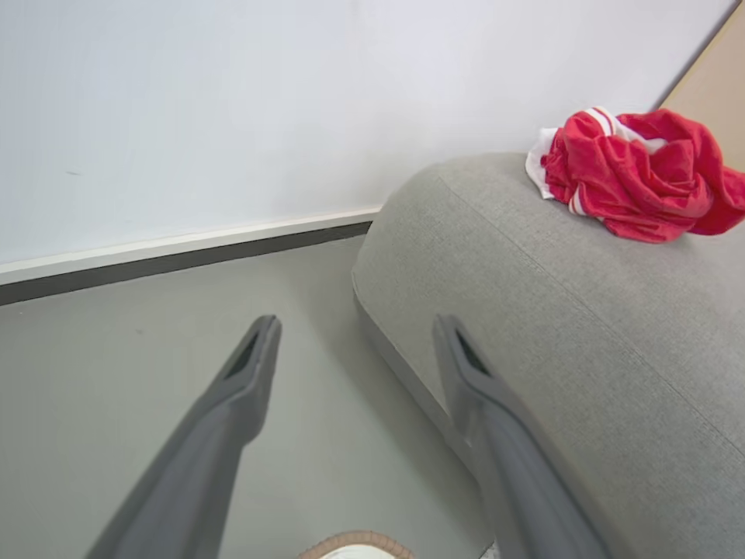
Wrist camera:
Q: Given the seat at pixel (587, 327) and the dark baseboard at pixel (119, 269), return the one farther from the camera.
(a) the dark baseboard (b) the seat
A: a
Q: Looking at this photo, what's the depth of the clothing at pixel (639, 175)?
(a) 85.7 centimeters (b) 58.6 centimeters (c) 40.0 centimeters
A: c
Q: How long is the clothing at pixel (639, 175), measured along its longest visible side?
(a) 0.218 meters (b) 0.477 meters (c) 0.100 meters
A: a
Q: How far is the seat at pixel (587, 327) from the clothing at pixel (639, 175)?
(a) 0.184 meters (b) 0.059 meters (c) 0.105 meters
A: a
